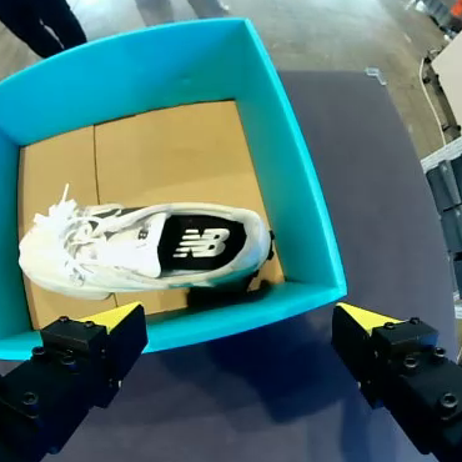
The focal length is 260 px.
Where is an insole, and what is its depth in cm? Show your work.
Location: (191, 254)
Opposite edges: (201, 215), (201, 270)
Span in pixels = 270 - 215 = 55 px
Physical span ≈ 4.7 cm
Depth = focal length × physical span / span in pixels = 260 × 4.7 / 55 = 22.2 cm
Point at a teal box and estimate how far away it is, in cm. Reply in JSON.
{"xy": [211, 60], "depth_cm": 28.1}
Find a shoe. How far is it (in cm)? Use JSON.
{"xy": [96, 251], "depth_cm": 20.4}
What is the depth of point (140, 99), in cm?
31.2
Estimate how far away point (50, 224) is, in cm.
20.0
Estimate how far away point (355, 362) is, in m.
0.082
